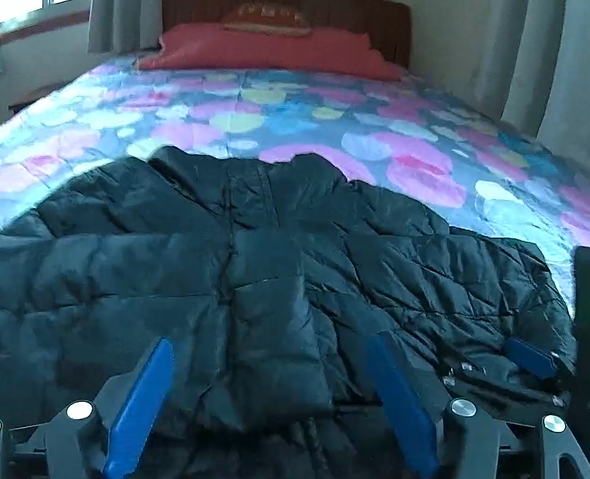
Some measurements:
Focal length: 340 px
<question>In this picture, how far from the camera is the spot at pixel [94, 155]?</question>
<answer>Around 0.42 m.</answer>
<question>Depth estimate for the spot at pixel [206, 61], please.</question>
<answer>Around 1.07 m.</answer>
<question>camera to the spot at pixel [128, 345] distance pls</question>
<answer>Around 0.16 m.</answer>
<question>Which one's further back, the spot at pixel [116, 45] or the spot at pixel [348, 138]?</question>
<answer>The spot at pixel [116, 45].</answer>
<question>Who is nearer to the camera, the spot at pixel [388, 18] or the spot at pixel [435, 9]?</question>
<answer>The spot at pixel [435, 9].</answer>
